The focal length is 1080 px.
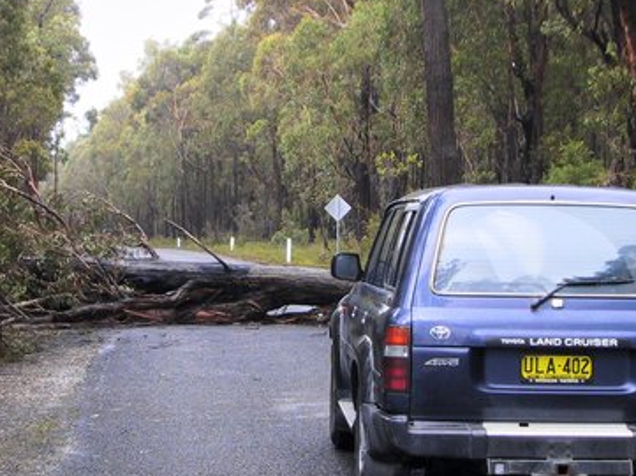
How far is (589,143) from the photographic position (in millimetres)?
34477

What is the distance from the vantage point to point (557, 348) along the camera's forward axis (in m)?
5.42

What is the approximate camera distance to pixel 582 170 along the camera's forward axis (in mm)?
25432

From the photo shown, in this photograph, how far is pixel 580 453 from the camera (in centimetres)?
534

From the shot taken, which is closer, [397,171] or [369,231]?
[369,231]

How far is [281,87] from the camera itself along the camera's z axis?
4606cm

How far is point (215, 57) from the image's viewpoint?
6227 cm

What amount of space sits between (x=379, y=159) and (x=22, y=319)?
23582 mm

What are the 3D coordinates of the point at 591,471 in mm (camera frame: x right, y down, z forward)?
(1340, 1146, 5357)

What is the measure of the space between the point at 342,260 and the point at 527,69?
23459mm

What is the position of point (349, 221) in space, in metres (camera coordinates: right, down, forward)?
(1.51, -0.80, 51.65)

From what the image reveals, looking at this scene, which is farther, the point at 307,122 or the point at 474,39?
the point at 307,122

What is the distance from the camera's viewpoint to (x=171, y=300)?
17.0 m

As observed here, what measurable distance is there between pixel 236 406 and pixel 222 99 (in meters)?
55.5

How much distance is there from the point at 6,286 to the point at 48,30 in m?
45.4

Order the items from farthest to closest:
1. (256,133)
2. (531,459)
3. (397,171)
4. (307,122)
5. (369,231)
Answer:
(256,133) > (307,122) > (397,171) > (369,231) > (531,459)

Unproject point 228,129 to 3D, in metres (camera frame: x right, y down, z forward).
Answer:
(-5.42, -6.54, 65.09)

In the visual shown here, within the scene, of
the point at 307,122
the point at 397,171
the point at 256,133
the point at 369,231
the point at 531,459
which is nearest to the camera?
the point at 531,459

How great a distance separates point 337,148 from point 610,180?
25.1 m

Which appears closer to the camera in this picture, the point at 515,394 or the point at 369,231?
the point at 515,394

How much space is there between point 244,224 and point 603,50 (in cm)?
5009

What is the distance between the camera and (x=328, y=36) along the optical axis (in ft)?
135

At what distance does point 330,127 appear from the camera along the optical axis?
42973 mm
